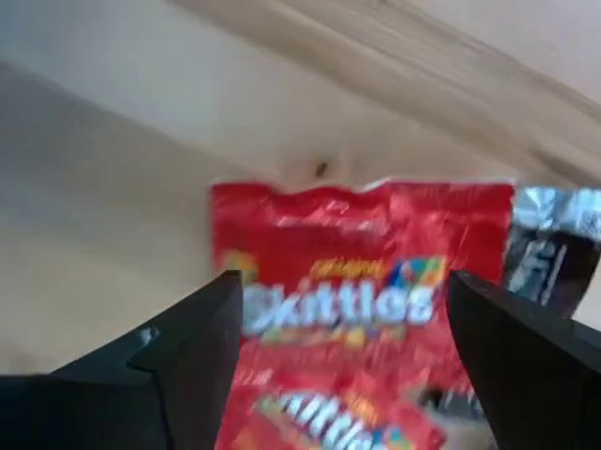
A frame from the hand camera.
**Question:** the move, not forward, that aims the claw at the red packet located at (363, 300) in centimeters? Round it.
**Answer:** right: 0 centimeters, down: 1 centimeter

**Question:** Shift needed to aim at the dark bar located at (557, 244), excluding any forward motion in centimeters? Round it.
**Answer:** right: 6 centimeters, up: 1 centimeter

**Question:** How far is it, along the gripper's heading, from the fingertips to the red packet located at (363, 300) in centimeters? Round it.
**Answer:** approximately 1 centimeter

